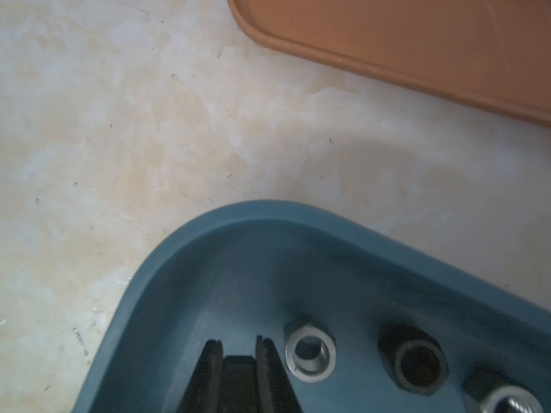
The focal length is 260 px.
Is the black nut @ (414, 361) wider than 5.8 cm across? Return a boolean. -> false
Moving the black nut @ (414, 361) horizontally to reach the silver metal nut @ (309, 343): right or left? -> left
Is the silver metal nut @ (309, 343) narrow enough to grasp if the fingers open to 4.2 cm? Return a boolean. -> true
